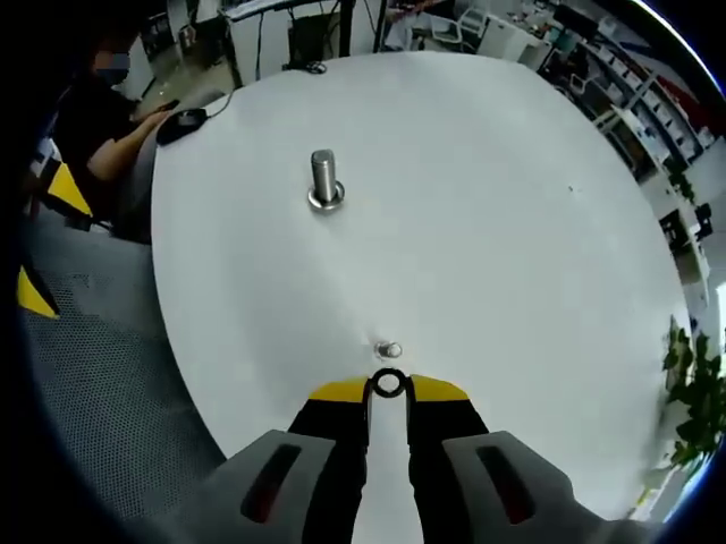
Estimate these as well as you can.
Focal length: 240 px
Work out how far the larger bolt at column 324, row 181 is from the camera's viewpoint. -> 19.1 cm
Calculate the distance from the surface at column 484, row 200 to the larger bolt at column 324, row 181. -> 18.4 cm
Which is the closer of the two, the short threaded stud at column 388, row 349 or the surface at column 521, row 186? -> the short threaded stud at column 388, row 349
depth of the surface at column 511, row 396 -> 18.8 cm
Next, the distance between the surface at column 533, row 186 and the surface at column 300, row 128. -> 33.6 cm
